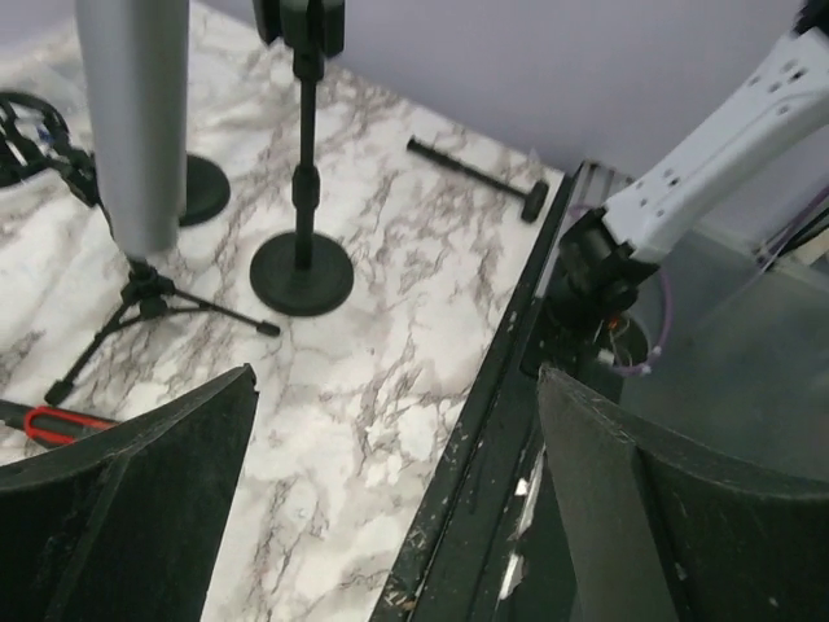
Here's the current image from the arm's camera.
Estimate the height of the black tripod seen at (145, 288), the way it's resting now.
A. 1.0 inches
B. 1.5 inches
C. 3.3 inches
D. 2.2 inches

C

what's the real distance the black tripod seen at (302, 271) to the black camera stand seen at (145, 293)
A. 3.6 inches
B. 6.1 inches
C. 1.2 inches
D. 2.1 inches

B

